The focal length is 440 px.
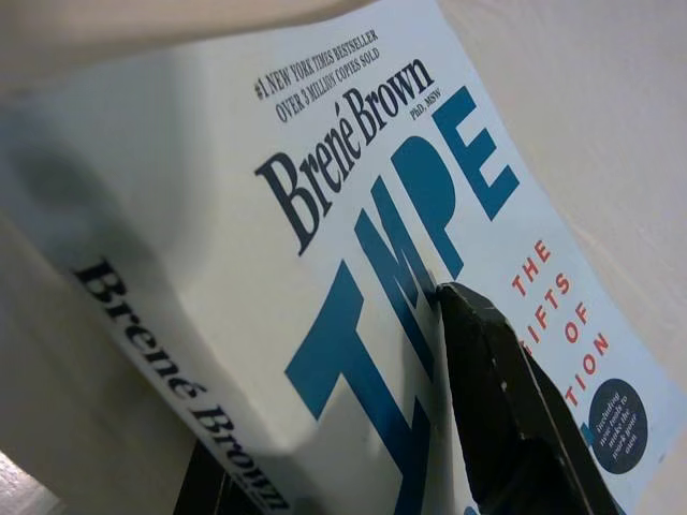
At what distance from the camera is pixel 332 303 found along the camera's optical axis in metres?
0.071

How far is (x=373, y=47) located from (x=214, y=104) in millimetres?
60

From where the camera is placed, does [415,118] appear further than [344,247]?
Yes

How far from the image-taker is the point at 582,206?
150mm

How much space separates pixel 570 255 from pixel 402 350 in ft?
0.273

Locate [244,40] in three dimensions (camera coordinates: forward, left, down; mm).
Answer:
(69, 16, -34)

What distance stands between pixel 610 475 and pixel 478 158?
10.0cm

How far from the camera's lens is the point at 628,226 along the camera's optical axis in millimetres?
158

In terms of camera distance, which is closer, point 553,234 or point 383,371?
point 383,371

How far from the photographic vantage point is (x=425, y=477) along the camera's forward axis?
82mm

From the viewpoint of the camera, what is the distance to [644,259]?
0.515ft

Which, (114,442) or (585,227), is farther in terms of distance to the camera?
(585,227)

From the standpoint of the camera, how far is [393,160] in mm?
104

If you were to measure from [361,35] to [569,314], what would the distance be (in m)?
0.099

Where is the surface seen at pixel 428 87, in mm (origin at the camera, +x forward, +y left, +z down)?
(118, -22, -46)

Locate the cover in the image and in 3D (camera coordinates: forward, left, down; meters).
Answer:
(354, 215), at (0.082, -0.002, -0.008)

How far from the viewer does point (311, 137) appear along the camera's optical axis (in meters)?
0.075

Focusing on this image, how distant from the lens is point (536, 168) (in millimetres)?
144
